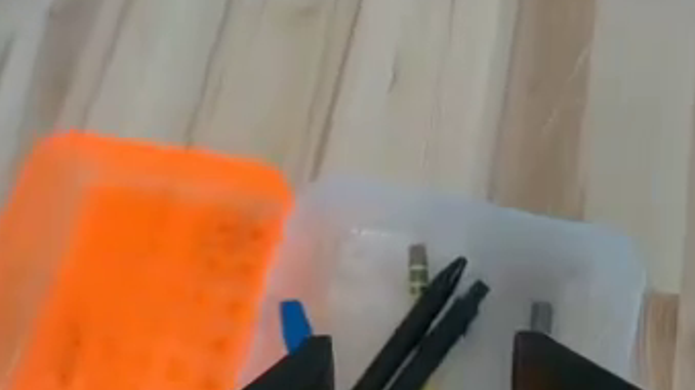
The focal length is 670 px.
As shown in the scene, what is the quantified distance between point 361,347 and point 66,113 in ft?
0.68

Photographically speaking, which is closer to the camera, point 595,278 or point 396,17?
point 595,278

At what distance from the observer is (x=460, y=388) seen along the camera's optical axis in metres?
0.25

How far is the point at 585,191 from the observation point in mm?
275

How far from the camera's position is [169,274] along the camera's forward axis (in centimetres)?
30.3

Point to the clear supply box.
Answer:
[458, 388]

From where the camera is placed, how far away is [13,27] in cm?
39.0

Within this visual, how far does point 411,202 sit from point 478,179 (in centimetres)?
4.5

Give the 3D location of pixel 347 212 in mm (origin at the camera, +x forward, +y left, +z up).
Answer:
(275, 0, -8)

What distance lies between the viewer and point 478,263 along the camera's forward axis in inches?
10.56

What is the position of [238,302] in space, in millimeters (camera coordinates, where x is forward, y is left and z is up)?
(289, 47, -47)

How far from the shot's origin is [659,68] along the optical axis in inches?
11.32

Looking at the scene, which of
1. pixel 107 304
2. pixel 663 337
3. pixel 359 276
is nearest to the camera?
pixel 663 337

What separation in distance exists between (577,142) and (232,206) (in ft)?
0.51

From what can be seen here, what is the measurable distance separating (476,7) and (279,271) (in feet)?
0.53

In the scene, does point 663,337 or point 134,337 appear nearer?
point 663,337

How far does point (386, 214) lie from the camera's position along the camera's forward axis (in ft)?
0.89

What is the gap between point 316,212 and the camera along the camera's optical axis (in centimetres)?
26.9
